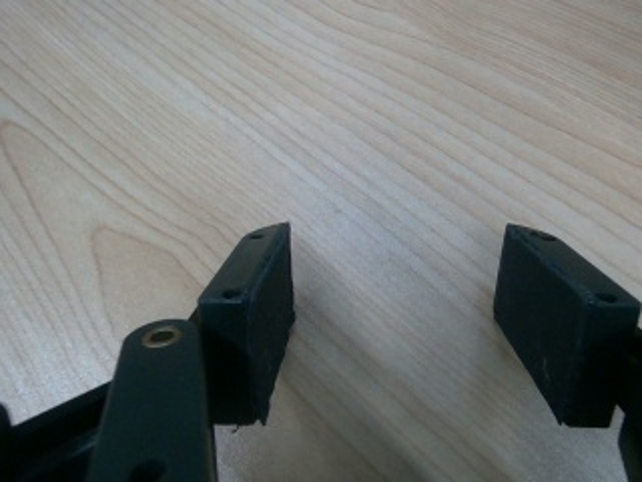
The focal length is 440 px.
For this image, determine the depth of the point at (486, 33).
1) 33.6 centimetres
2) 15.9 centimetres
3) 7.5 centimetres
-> 2
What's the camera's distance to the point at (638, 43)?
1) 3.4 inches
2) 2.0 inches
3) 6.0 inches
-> 3
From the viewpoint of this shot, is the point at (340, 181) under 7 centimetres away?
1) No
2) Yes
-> 1
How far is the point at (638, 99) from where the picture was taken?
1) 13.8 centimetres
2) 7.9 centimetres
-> 1
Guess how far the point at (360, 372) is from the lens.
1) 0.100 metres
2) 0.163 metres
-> 1
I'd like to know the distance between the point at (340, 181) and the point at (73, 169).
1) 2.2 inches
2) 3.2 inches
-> 2
